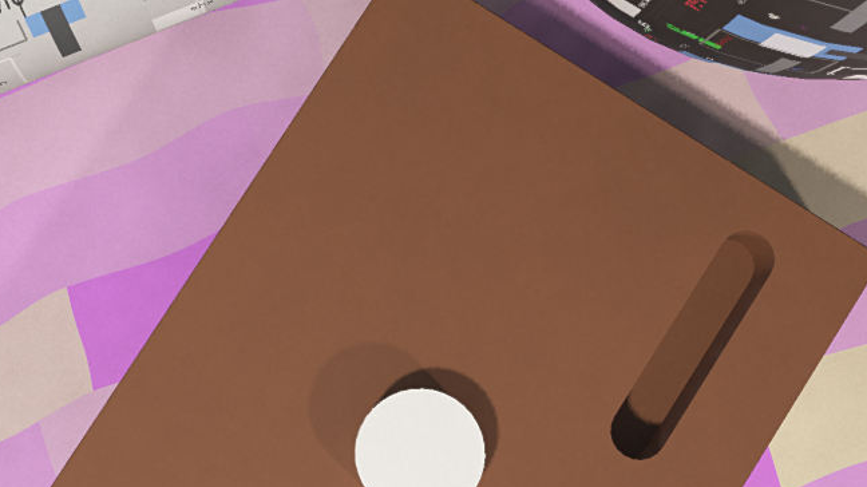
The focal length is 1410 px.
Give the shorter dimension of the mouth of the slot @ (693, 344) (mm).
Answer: Approximately 15 mm
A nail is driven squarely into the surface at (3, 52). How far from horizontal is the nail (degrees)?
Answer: Approximately 33°
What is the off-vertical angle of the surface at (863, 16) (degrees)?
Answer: Approximately 1°
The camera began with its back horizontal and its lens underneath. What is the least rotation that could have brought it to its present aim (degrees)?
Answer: Approximately 9°
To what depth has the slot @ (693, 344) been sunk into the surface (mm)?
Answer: Approximately 18 mm
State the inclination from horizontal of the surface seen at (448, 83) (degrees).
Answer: Approximately 0°
